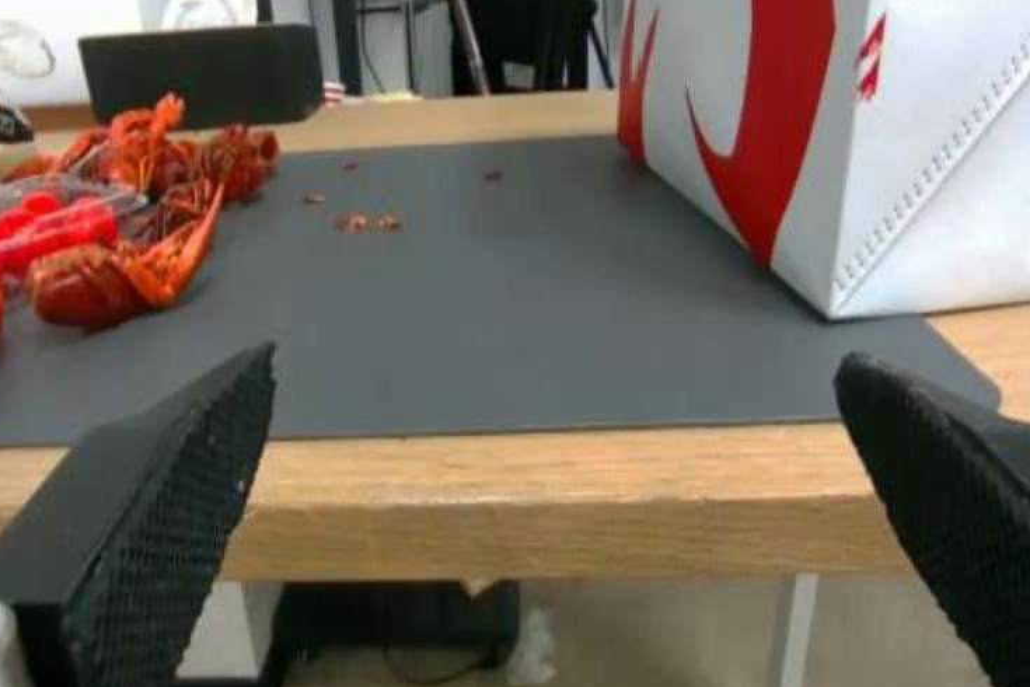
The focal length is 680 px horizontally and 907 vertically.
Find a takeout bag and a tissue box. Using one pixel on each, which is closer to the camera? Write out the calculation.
Takeout bag: pixel (893, 56), depth ≈ 25.0 cm
Tissue box: pixel (252, 73), depth ≈ 73.7 cm
Comparison: 25.0 < 73.7
Closer: takeout bag
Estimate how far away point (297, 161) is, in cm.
58.7
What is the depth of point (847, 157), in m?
0.26
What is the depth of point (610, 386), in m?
0.25
